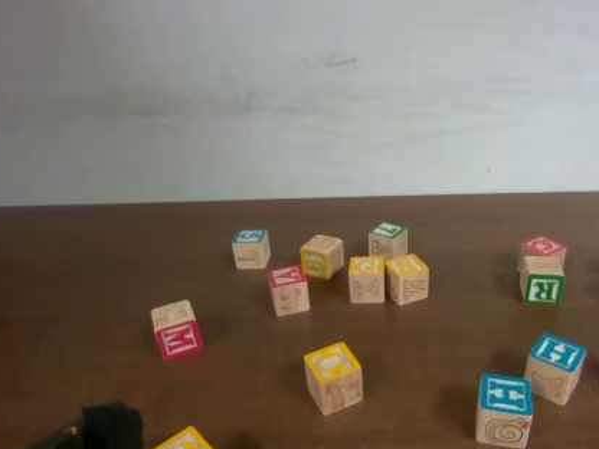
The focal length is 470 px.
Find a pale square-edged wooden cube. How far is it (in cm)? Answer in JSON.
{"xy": [333, 366], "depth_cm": 30.8}
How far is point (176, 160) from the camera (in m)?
0.605
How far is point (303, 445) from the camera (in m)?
0.290
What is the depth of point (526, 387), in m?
0.286
